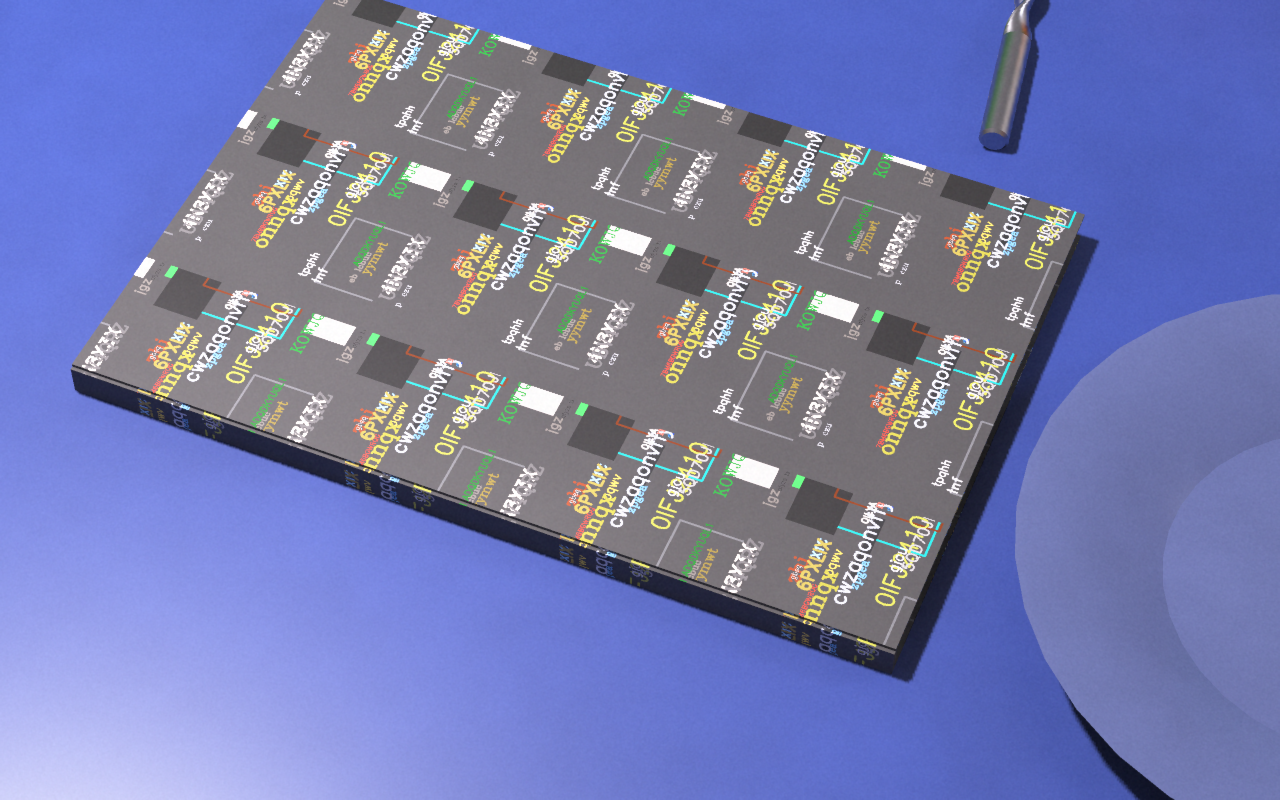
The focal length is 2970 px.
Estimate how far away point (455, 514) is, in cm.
76.7
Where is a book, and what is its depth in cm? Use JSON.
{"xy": [596, 320], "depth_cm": 80.0}
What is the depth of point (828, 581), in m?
0.748
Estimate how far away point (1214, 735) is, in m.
0.719
